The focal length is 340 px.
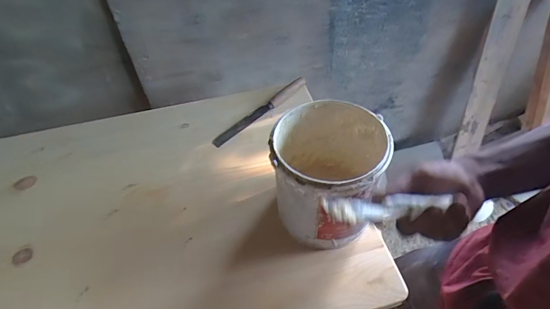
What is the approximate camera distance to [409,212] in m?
0.334

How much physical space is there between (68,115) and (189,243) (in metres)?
0.656

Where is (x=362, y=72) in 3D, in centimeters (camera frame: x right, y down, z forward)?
(34.2, -32.2, 133.6)

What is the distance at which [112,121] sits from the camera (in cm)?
85.1

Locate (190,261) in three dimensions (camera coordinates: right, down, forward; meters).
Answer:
(-0.147, 0.186, 0.590)

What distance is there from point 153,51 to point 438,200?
38.62 inches

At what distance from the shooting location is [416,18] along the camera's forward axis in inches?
49.67

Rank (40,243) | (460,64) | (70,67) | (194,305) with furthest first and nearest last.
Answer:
(460,64) > (70,67) > (40,243) > (194,305)

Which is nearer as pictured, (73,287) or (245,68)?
(73,287)

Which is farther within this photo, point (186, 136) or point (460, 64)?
point (460, 64)

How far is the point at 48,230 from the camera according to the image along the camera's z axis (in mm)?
657

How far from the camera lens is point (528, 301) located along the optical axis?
29.6 centimetres

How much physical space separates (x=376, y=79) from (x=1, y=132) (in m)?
1.306

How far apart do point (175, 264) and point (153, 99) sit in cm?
64.5

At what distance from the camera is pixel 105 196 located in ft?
2.330

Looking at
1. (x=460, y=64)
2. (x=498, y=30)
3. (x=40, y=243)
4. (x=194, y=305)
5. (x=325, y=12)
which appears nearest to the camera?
(x=194, y=305)

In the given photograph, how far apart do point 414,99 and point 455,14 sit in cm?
37.3

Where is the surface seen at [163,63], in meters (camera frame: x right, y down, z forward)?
(-0.330, -0.269, 1.006)

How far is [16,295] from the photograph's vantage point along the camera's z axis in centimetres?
55.6

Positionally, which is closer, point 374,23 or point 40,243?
point 40,243

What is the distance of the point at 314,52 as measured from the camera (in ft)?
4.101

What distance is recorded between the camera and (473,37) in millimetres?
1456

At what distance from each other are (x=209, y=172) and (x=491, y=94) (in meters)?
1.328
